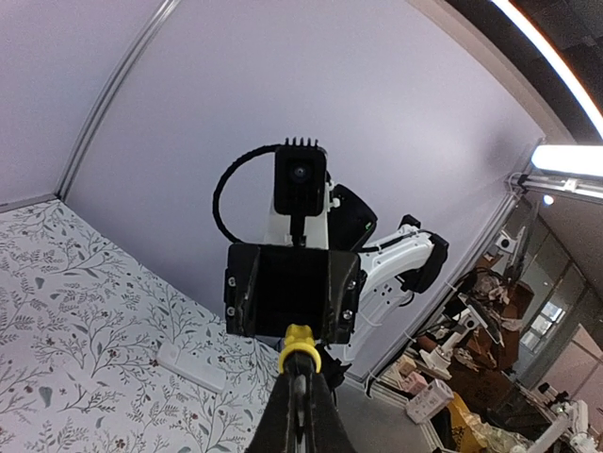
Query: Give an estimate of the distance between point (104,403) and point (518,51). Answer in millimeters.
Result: 2813 millimeters.
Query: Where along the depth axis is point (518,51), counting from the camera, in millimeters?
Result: 1766 millimeters.
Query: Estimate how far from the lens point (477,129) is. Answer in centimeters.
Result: 73.3 centimeters.
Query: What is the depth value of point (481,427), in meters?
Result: 1.045 meters.
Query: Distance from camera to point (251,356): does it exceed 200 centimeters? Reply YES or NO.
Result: NO.
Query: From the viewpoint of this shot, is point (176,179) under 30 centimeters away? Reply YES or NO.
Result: NO.
